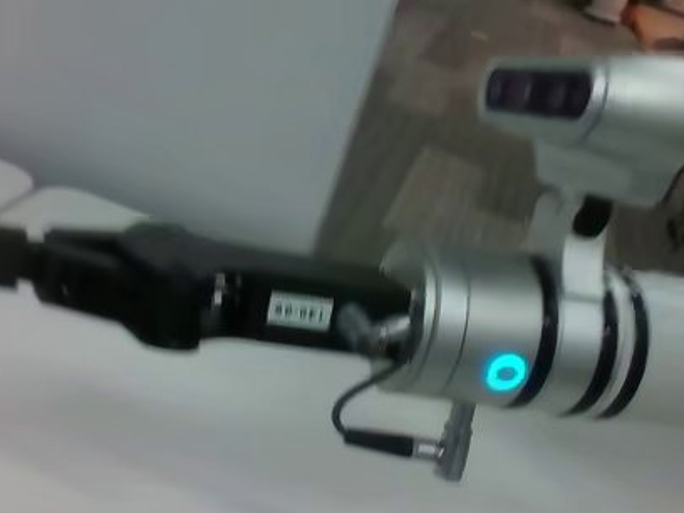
farther from camera: the spot at (305, 71) or the spot at (448, 79)? -> The spot at (448, 79)
The spot at (314, 103) and the spot at (579, 471): which of them is farther from the lens? -> The spot at (314, 103)
How much larger is the depth of the spot at (435, 71) than that of the spot at (183, 310), in centimeters? Round it. -> 394 centimeters
How far apart, point to point, are the spot at (448, 79) and the spot at (579, 471), in centimeters? Round it. -> 376 centimeters
Give me the depth of the spot at (19, 145). Answer in centimeters. Round it. -> 78 centimeters
